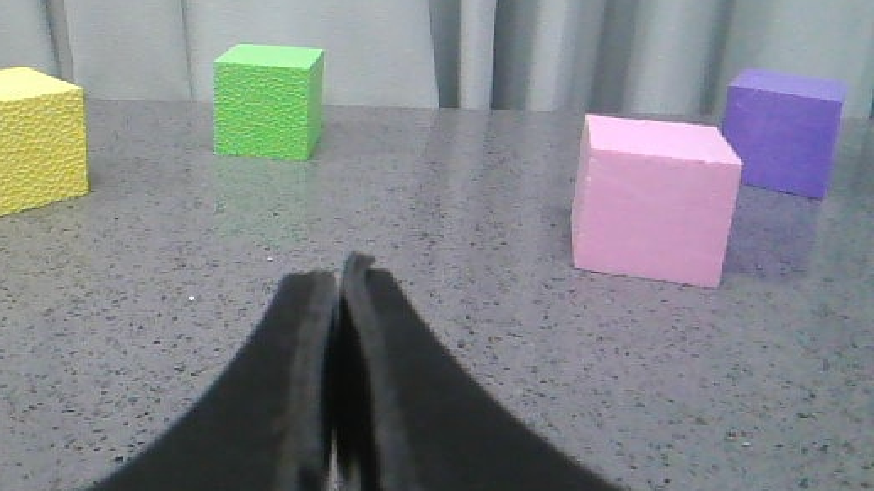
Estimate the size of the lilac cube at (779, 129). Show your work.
Real size ≈ 7.1 cm
Opposite edges: (769, 188), (789, 75)
Size in the image = √((789 − 769)² + (188 − 75)²) = 115 px
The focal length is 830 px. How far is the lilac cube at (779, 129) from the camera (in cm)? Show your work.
Distance = focal length × real size ÷ size in the image = 830 × 7.1 ÷ 115 = 51.2 cm
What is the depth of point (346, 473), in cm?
10.1
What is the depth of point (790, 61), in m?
0.679
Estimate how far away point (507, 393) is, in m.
0.290
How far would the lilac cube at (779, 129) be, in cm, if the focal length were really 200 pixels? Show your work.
Distance = focal length × real size ÷ size in the image = 200 × 7.1 ÷ 115 = 12.3 cm
